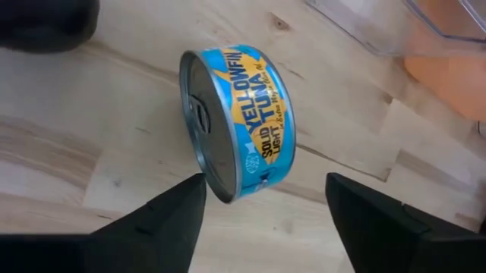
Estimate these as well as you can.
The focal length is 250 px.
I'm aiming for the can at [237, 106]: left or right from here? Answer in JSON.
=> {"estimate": "left"}
